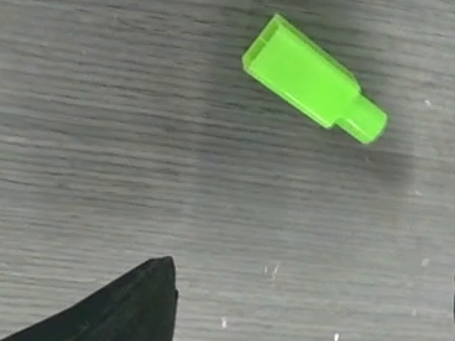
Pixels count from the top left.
How long would the neon green pen cap be if I held it up to a ruler?
roughly 38 mm
So how far away from us is the neon green pen cap in this picture?
roughly 136 mm
Tell me the width of the neon green pen cap in the real world.
roughly 14 mm
